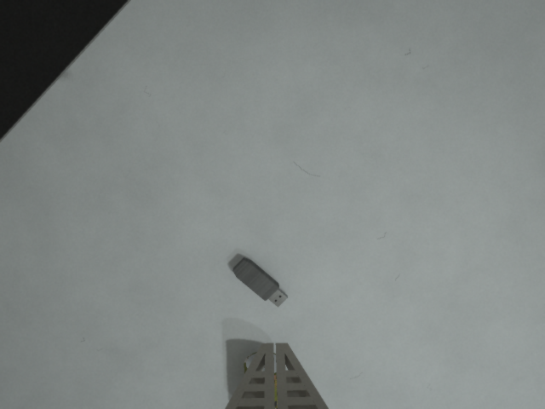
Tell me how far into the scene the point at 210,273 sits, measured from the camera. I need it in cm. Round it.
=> 33 centimeters
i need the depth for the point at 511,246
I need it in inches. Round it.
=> 13 inches
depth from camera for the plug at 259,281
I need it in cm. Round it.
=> 32 centimeters
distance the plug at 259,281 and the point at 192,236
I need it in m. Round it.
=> 0.07 meters
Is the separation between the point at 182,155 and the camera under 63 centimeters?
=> Yes
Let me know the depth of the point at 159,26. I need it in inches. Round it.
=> 11 inches
